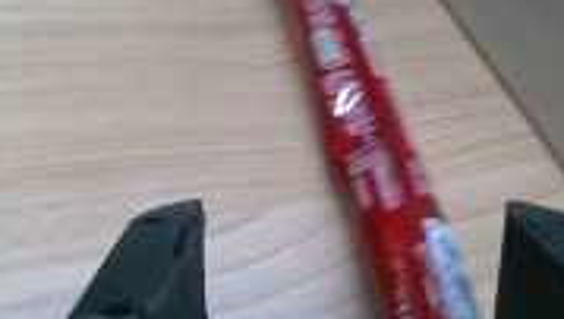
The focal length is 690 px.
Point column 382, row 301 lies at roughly 6 inches from the camera.
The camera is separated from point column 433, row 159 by 7 inches.
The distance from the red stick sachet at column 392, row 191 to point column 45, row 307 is 3 inches.
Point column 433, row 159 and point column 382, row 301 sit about 2 inches from each other.
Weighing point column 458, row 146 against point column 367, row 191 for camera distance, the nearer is point column 367, row 191.
